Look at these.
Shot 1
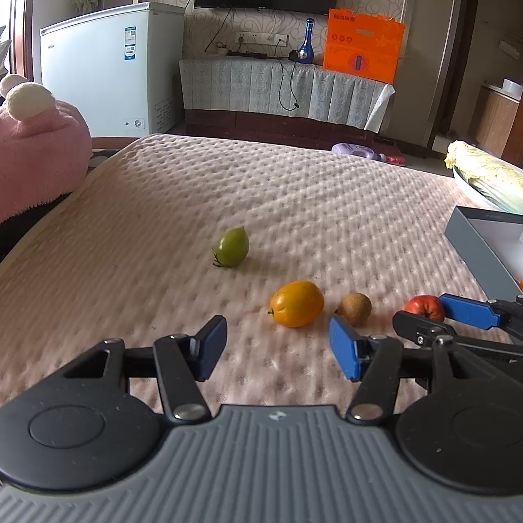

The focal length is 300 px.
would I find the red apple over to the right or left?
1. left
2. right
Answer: 2. right
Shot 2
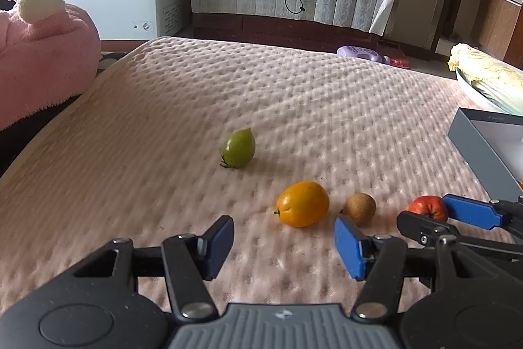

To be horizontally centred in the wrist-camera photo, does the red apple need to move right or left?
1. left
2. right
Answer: 1. left
